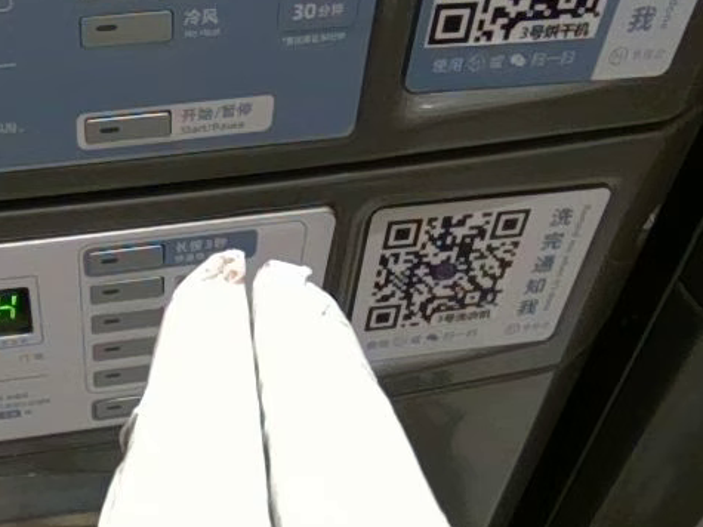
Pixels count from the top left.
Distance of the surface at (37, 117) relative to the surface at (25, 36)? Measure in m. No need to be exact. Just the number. 0.03
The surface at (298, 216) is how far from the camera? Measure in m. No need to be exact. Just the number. 0.36
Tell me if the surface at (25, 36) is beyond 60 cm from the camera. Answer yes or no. no
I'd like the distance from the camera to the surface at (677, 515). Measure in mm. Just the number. 633
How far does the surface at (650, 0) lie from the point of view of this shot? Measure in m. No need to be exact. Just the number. 0.36
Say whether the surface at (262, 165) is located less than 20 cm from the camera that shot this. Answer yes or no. no
